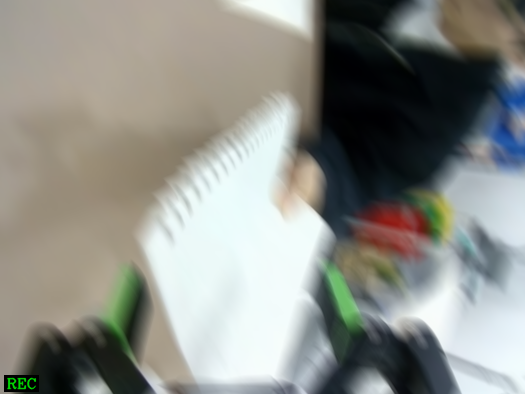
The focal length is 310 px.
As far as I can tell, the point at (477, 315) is 276 cm from the camera.
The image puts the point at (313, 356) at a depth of 37 cm.
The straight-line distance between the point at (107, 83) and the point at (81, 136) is 6 cm.
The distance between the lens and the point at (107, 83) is 28 cm.
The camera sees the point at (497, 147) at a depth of 128 cm.
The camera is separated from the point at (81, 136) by 28 cm.
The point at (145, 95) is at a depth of 31 cm.
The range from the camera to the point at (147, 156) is 33 cm.
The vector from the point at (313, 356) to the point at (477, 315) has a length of 358 cm.
